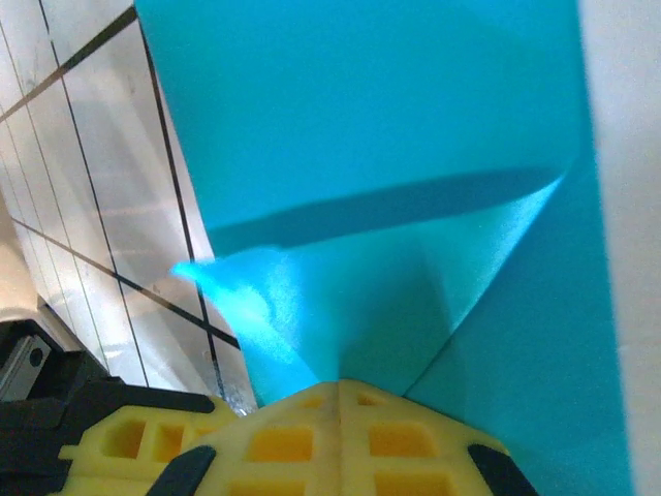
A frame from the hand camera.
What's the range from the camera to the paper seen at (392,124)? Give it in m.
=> 0.065 metres
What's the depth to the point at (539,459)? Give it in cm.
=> 6.3 centimetres
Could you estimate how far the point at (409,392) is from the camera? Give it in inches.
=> 3.1 inches
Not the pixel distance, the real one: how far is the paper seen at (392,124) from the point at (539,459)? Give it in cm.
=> 5.7 centimetres
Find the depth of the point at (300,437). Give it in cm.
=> 7.1 centimetres
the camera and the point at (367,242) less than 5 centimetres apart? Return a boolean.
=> False
